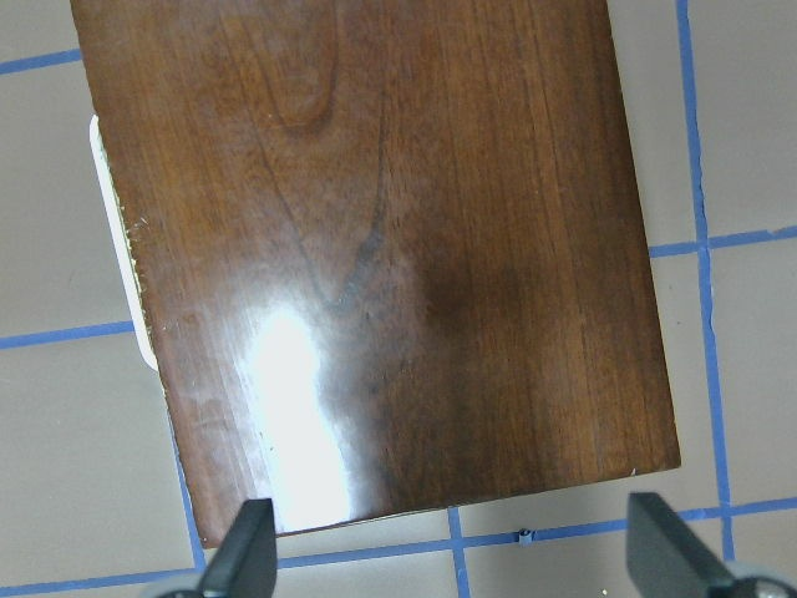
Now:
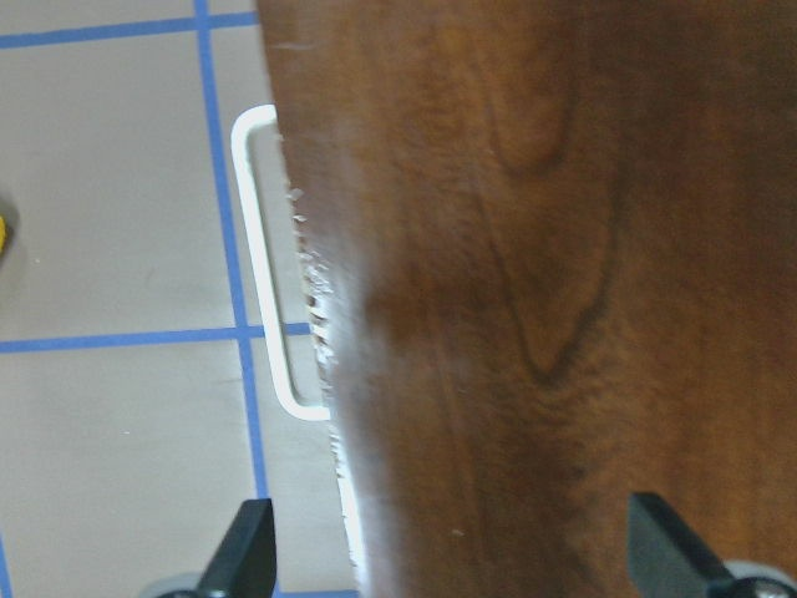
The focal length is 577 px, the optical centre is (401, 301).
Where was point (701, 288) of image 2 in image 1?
[460, 219]
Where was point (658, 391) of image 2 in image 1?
[435, 311]
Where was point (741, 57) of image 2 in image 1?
[469, 23]
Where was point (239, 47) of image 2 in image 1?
hidden
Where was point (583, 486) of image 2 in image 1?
[380, 400]
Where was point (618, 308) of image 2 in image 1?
[392, 241]
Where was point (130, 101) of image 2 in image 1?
[47, 123]
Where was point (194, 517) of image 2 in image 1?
[123, 500]
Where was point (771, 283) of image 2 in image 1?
[520, 210]
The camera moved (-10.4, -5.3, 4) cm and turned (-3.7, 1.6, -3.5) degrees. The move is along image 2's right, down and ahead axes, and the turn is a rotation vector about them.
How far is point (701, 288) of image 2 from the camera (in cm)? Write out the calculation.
In image 1: (460, 219)
Lens distortion: small
Corrected for the turn = (460, 219) rotated by (3.7, -1.6, 3.5) degrees = (450, 184)
Disparity in x = 450 - 701 = -251 px
Pixels from centre = 450 - 401 = 49 px
Depth = (focal length × move right - pixels from centre × move ahead) / disparity = (577 × (-10.4) - 49 × 4) / (-251) = (-6000.8 - 196) / (-251) = -6196.8 / (-251) = 24.7 cm
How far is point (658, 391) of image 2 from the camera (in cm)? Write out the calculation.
In image 1: (435, 311)
Lens distortion: small
Corrected for the turn = (435, 311) rotated by (3.7, -1.6, 3.5) degrees = (419, 275)
Disparity in x = 419 - 658 = -239 px
Pixels from centre = 419 - 401 = 18 px
Depth = (focal length × move right - pixels from centre × move ahead) / disparity = (577 × (-10.4) - 18 × 4) / (-239) = (-6000.8 - 72) / (-239) = -6072.8 / (-239) = 25.4 cm
